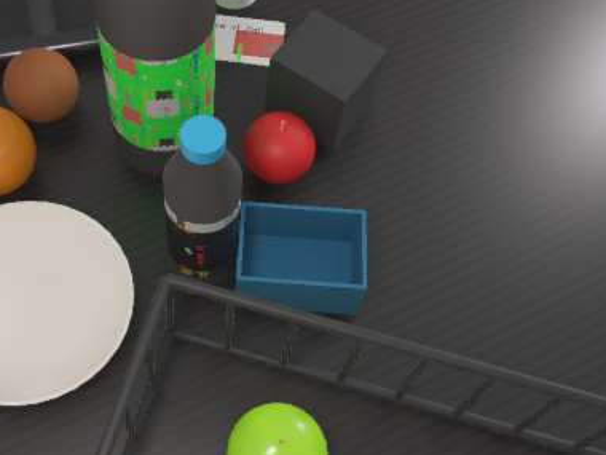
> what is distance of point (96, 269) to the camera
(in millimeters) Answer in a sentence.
Point (96, 269) appears at a camera distance of 673 mm.
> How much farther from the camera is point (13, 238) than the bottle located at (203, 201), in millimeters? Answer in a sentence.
Taking the bottle located at (203, 201) as the reference, point (13, 238) is farther away by 99 mm.
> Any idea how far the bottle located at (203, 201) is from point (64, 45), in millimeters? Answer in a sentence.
From the bottle located at (203, 201) to point (64, 45) it is 279 mm.
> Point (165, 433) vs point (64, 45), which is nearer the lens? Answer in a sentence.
Of point (165, 433) and point (64, 45), nearest the camera position is point (165, 433).
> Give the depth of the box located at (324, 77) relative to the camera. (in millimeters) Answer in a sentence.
In camera coordinates, the box located at (324, 77) has a depth of 711 mm.
